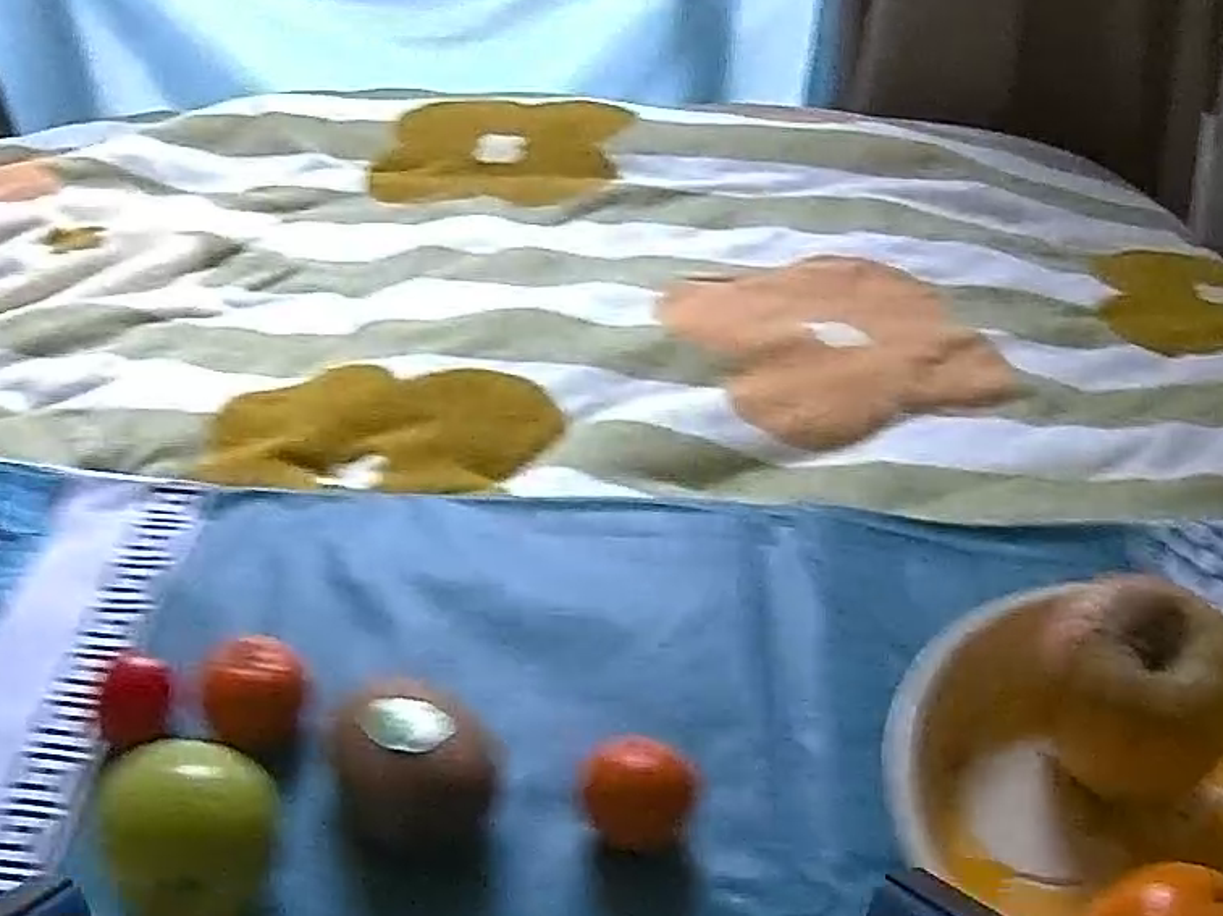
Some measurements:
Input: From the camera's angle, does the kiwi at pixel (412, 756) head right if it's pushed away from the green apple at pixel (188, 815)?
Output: Yes.
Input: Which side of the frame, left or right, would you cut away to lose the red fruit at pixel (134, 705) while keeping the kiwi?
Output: Left.
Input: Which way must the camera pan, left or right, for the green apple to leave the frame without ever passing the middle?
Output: Right.
